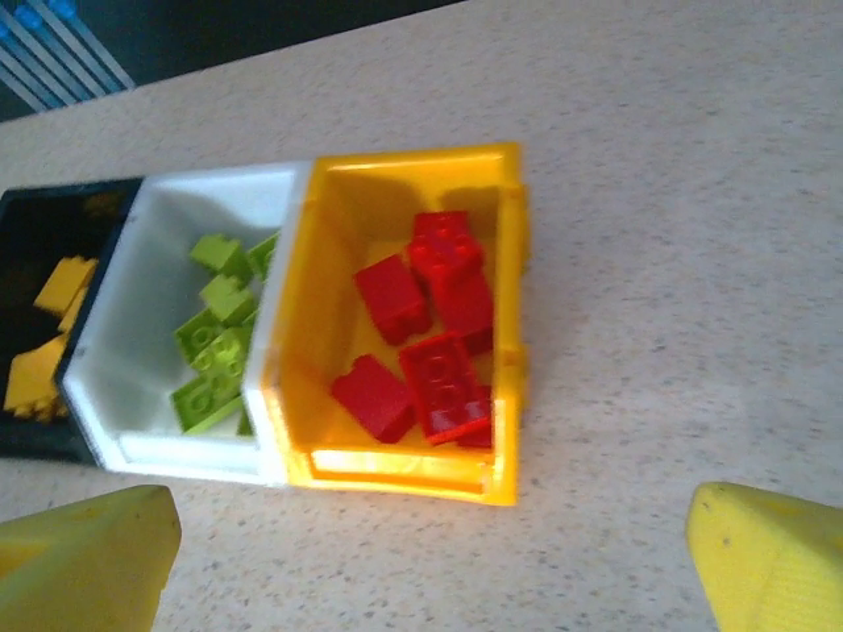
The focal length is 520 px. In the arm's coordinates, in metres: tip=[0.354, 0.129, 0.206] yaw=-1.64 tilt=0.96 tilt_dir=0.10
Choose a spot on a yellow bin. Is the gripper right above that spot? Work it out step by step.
Yellow bin: pixel (395, 472)
Spot straight below the gripper: (519, 562)
Offset right in the image ~ -0.054 m
Offset up in the image ~ 0.040 m
Image right, in the arm's axes = (cos(yaw), sin(yaw)) = (cos(-1.64), sin(-1.64)) = (-0.069, -0.998)
Image up, in the arm's axes = (-sin(yaw), cos(yaw)) = (0.998, -0.069)
Move = offset right * image right + offset up * image up = -0.054 * (-0.069, -0.998) + 0.040 * (0.998, -0.069) = (0.044, 0.051) m
New position = tip + move = (0.354, 0.129) + (0.044, 0.051) = (0.398, 0.180) m
Distance to move = sqrt(0.044**2 + 0.051**2) = 0.067 m
Lined up (within 0.02 m)? 0.067 >= 0.02, so no
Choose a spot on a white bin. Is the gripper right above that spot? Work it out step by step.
White bin: pixel (217, 184)
Spot straight below the gripper: (519, 562)
Offset right in the image ~ -0.157 m
Offset up in the image ~ 0.210 m
Image right, in the arm's axes = (cos(yaw), sin(yaw)) = (cos(-1.64), sin(-1.64)) = (-0.069, -0.998)
Image up, in the arm's axes = (-sin(yaw), cos(yaw)) = (0.998, -0.069)
Move = offset right * image right + offset up * image up = -0.157 * (-0.069, -0.998) + 0.210 * (0.998, -0.069) = (0.220, 0.142) m
New position = tip + move = (0.354, 0.129) + (0.220, 0.142) = (0.574, 0.271) m
Distance to move = sqrt(0.220**2 + 0.142**2) = 0.262 m
Lined up (within 0.02 m)? 0.262 >= 0.02, so no
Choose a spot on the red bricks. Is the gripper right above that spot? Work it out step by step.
Red bricks: pixel (435, 342)
Spot straight below the gripper: (519, 562)
Offset right in the image ~ -0.029 m
Offset up in the image ~ 0.100 m
Image right, in the arm's axes = (cos(yaw), sin(yaw)) = (cos(-1.64), sin(-1.64)) = (-0.069, -0.998)
Image up, in the arm's axes = (-sin(yaw), cos(yaw)) = (0.998, -0.069)
Move = offset right * image right + offset up * image up = -0.029 * (-0.069, -0.998) + 0.100 * (0.998, -0.069) = (0.102, 0.022) m
New position = tip + move = (0.354, 0.129) + (0.102, 0.022) = (0.456, 0.151) m
Distance to move = sqrt(0.102**2 + 0.022**2) = 0.104 m
Lined up (within 0.02 m)? 0.104 >= 0.02, so no
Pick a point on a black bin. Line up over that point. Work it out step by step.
Black bin: pixel (66, 196)
Spot straight below the gripper: (519, 562)
Offset right in the image ~ -0.274 m
Offset up in the image ~ 0.224 m
Image right, in the arm's axes = (cos(yaw), sin(yaw)) = (cos(-1.64), sin(-1.64)) = (-0.069, -0.998)
Image up, in the arm's axes = (-sin(yaw), cos(yaw)) = (0.998, -0.069)
Move = offset right * image right + offset up * image up = -0.274 * (-0.069, -0.998) + 0.224 * (0.998, -0.069) = (0.242, 0.258) m
New position = tip + move = (0.354, 0.129) + (0.242, 0.258) = (0.596, 0.387) m
Distance to move = sqrt(0.242**2 + 0.258**2) = 0.354 m
Lined up already (within 0.02 m)? 0.354 >= 0.02, so no
